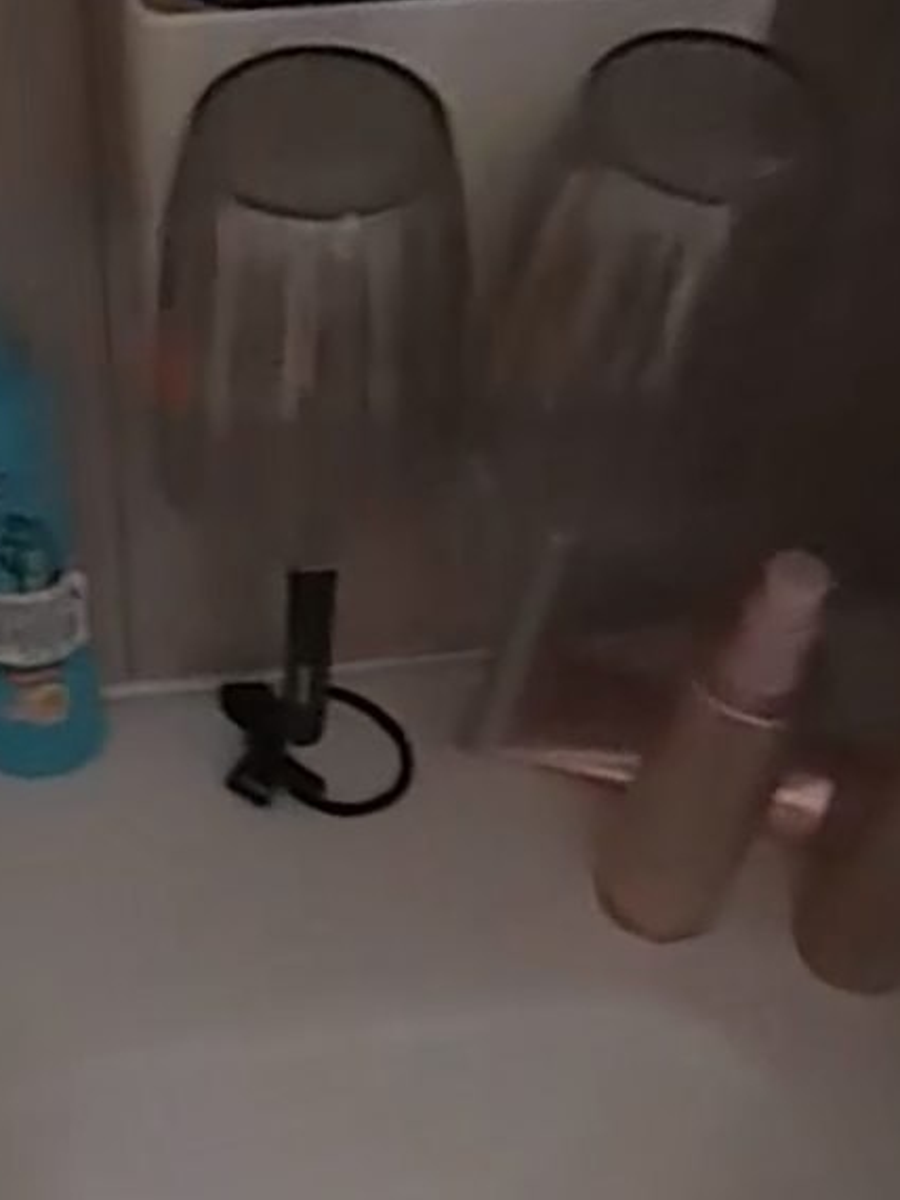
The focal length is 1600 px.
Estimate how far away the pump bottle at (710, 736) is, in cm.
49.0
